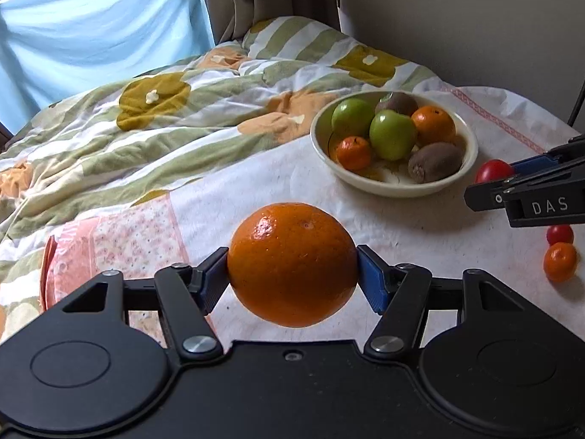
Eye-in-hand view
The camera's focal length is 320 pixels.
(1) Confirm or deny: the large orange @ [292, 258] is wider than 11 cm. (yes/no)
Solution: no
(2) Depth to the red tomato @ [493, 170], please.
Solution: approximately 18.7 cm
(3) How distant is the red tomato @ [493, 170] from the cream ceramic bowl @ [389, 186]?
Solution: approximately 11.4 cm
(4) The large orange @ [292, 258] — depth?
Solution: approximately 11.9 cm
